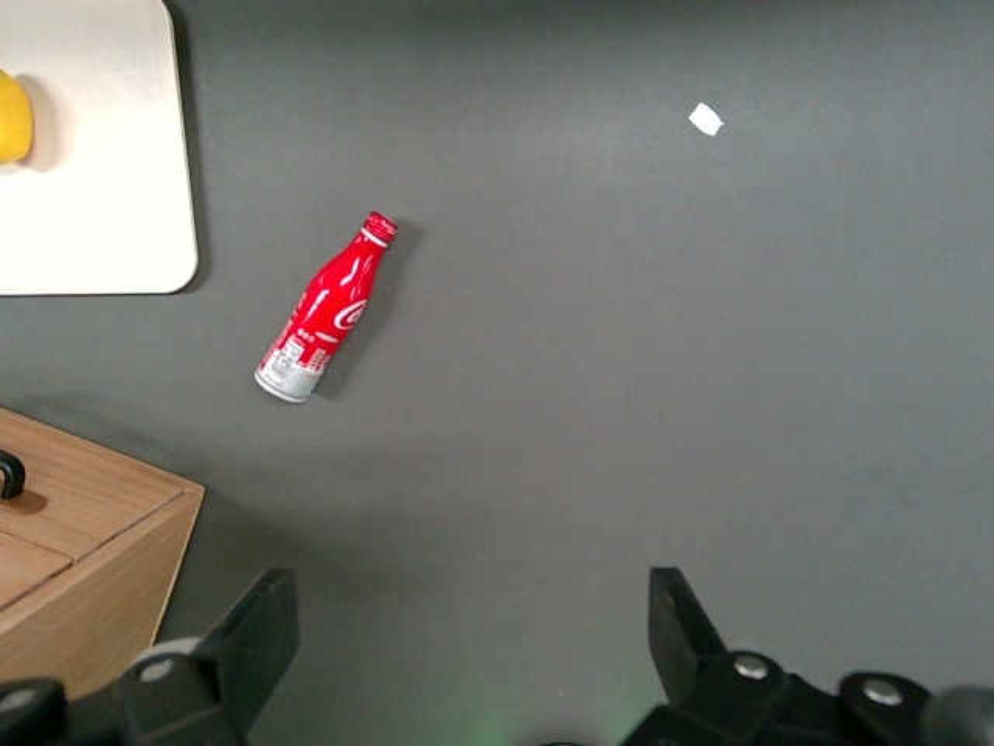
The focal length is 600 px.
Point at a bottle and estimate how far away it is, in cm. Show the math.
Location: (326, 314)
Edge pixels: (275, 395), (386, 217)
Size in pixels = √((386 − 275)² + (395 − 217)²) = 210 px
Actual size ≈ 19.0 cm
Depth = focal length × actual size ÷ size in pixels = 600 × 19.0 ÷ 210 = 54.3 cm
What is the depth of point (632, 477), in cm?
60.2
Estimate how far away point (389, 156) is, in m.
0.549
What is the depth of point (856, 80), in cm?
53.3
